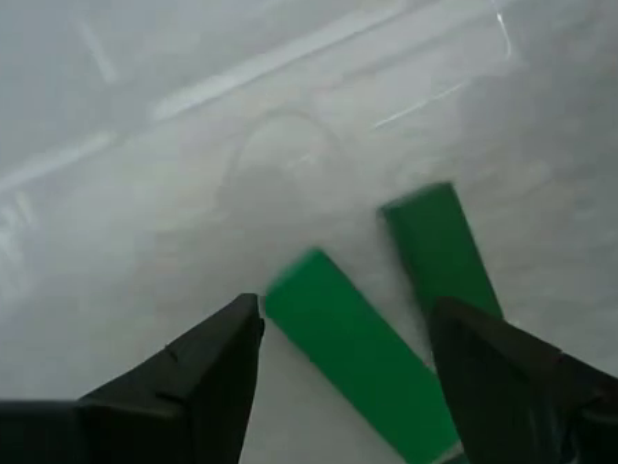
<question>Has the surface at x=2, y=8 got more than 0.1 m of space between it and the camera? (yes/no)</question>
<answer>Yes</answer>
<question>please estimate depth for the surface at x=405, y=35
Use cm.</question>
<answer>17.6 cm</answer>
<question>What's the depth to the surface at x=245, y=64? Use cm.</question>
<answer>16.9 cm</answer>
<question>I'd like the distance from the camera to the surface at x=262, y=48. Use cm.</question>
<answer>16.9 cm</answer>
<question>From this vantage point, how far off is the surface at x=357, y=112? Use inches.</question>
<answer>6.9 in</answer>
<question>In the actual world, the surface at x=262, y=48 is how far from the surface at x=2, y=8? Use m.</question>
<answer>0.094 m</answer>
